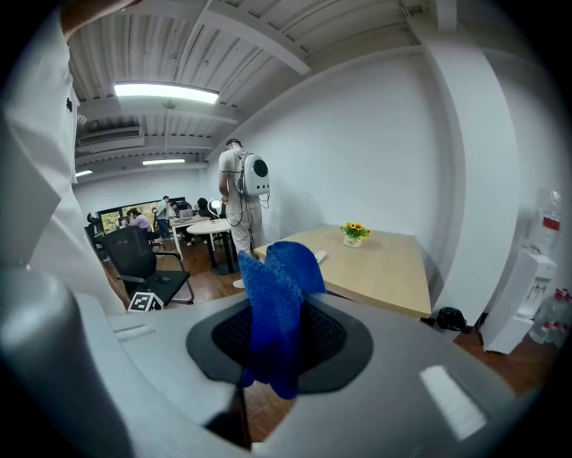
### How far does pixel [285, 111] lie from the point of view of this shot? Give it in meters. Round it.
1.6 m.

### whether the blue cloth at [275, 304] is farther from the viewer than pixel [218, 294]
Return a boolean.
False

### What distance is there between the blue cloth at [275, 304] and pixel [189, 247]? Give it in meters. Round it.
3.7 m.

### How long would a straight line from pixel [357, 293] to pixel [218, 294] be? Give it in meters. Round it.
1.6 m.

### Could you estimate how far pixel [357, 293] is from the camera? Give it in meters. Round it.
0.4 m.

